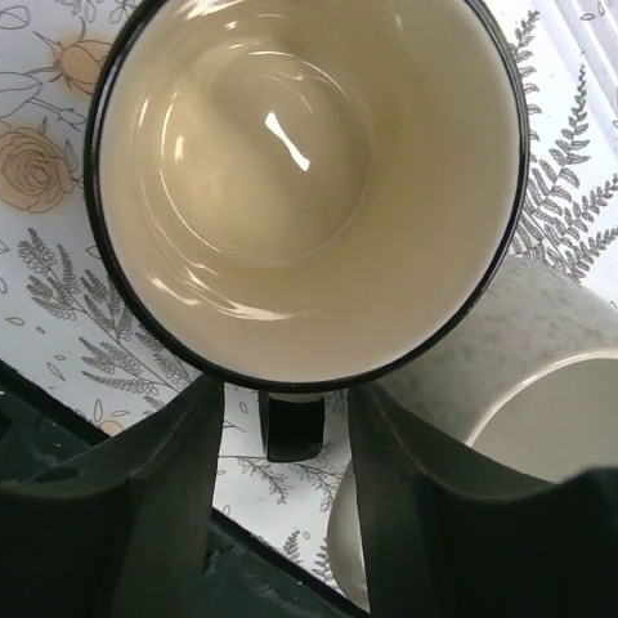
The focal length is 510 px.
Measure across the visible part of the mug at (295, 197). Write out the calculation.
Physical size ≈ 8.6 cm
Edge pixels: (86, 197), (520, 197)
Apparent size = 520 − 86 = 434 px
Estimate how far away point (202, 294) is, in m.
0.110
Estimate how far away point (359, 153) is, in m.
0.168
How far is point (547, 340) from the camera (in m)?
0.128
